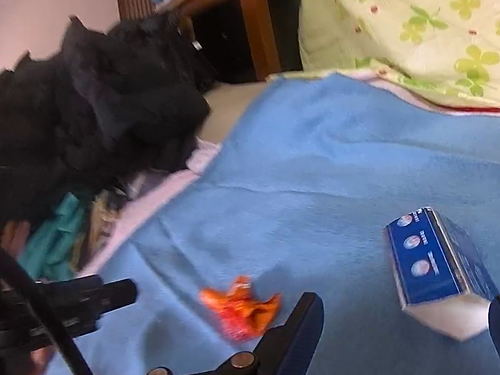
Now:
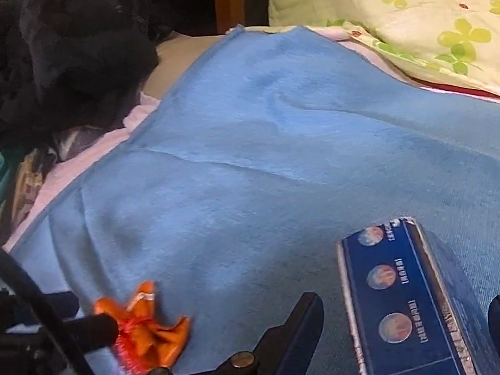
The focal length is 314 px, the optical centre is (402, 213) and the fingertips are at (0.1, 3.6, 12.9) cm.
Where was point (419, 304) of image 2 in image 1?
[434, 254]
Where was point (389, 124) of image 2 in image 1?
[417, 148]
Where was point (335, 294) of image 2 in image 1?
[386, 263]
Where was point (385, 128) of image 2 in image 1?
[415, 151]
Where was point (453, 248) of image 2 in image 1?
[466, 229]
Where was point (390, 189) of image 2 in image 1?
[421, 196]
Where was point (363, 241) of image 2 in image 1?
[400, 224]
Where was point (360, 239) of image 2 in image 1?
[398, 223]
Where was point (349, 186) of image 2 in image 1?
[390, 197]
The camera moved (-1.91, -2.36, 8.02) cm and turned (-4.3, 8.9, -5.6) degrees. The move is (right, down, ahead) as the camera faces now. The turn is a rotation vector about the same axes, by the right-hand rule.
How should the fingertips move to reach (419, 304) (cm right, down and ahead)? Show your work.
Match in image 1: (434, 254)
Lens distortion: small
Corrected for the turn = (434, 254) rotated by (4.3, -8.9, 5.6) degrees = (382, 231)
Shift in y = 231 - 304 = -73 px
Pixels from centre = 231 - 213 = 18 px
Depth = (focal length × move down - pixels from centre × move ahead) / shift = (314 × (-2.36) - 18 × 8.02) / (-73) = (-741.04 - 144.36) / (-73) = -885.4 / (-73) = 12.1 cm
Right of the camera = (x - centre x) × depth / focal length = (419 - 402) × 12.1 / 314 = 0.7 cm
Down from the camera = (y - centre y) × depth / focal length = (304 - 213) × 12.1 / 314 = 3.5 cm
Offset = (right, down, depth) - fingertips = (0.7, 3.5, 12.1) - (0.1, 3.6, 12.9) = (0.6, -0.1, -0.8) cm
If I closed now, would that point be between the fingertips? yes
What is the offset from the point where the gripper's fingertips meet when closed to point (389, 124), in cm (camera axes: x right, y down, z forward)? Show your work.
Match in image 1: (417, 148)
Lens distortion: too large to triangulate
Estimated depth ≈ 33.7 cm
Right of the camera ≈ -1.5 cm
Down from the camera ≈ -9.8 cm
Offset = (right, down, depth) - fingertips = (-1.5, -9.8, 33.7) - (0.1, 3.6, 12.9) = (-1.6, -13.4, 20.8) cm
If I closed now, would that point be between the fingertips? no
